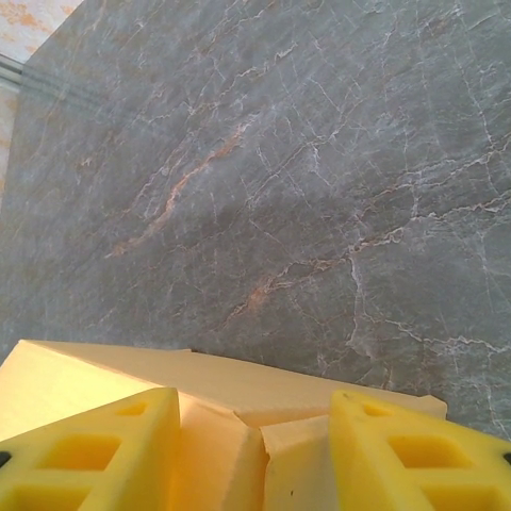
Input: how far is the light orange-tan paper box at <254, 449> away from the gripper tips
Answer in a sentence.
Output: Right now, the light orange-tan paper box at <254, 449> is 0.011 m from the gripper tips.
